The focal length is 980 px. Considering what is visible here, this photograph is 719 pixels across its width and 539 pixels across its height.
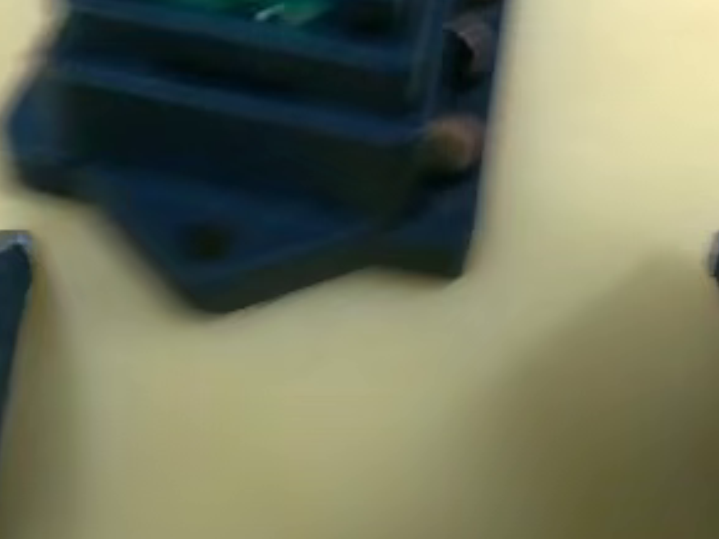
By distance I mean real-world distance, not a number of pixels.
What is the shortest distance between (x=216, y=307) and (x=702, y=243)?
5.7cm

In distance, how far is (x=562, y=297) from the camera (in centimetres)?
11.0

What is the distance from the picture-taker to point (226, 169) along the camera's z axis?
0.099 m

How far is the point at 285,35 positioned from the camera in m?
0.100

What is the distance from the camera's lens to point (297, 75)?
0.329 ft

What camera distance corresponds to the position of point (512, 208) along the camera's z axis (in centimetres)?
11.7

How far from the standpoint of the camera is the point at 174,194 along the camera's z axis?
0.320ft

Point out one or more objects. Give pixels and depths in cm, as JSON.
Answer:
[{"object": "black slotted fuse box", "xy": [235, 137], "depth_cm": 9.9}]

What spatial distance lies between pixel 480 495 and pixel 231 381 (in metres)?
0.027

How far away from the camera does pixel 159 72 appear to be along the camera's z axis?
97 mm

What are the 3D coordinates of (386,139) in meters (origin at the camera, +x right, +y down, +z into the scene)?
(0.003, -0.013, 0.099)

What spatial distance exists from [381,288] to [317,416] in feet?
0.057

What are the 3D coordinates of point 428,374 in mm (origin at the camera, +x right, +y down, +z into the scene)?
(7, 11, 103)

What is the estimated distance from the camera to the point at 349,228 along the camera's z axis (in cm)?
10.1

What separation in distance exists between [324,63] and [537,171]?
1.34 inches
